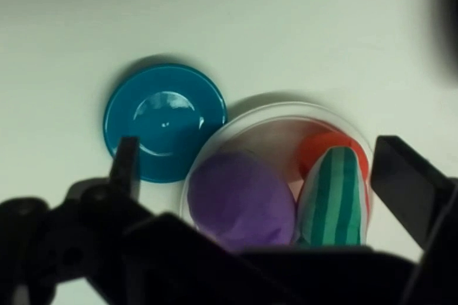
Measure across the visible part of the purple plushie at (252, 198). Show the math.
True size ≈ 7.6 cm
Opposite edges: (188, 206), (292, 194)
Apparent size = √((292 - 188)² + (206 - 194)²) = 105 px
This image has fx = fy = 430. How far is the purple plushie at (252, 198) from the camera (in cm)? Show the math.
Distance = focal length × true size / apparent size = 430 × 7.6 / 105 = 31.1 cm
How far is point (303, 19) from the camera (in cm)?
35.8
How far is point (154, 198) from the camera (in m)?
0.367
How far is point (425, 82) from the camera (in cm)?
38.4
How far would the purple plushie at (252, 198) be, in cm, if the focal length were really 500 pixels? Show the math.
Distance = focal length × true size / apparent size = 500 × 7.6 / 105 = 36.2 cm
